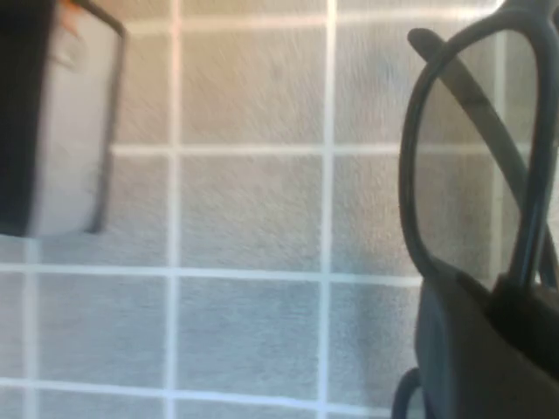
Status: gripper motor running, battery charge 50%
> Check which of the surface at (313, 235) and the surface at (24, 126) is farther from the camera.
surface at (313, 235)
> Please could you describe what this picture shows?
The picture shows a grey tiled surface with pale lines, a dark item with a curved cord-like loop on the right, and a blurry black and silvery object at the top left.
> The spot seen at (52, 122) and the lens seen at (463, 148): distance in millimeters? Just the number.
116
> Tell me the distance between the camera and the spot seen at (52, 122). (in millimeters) Just the number.
144
> What's the depth to the surface at (47, 71) in millimeters? Just the number.
139
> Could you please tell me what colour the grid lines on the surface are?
The grid lines are white.
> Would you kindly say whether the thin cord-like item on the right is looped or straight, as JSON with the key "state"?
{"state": "looped"}
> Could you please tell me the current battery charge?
The battery charge is 50%.
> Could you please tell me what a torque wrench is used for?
A torque wrench is used to tighten bolts or nuts to a specific torque.
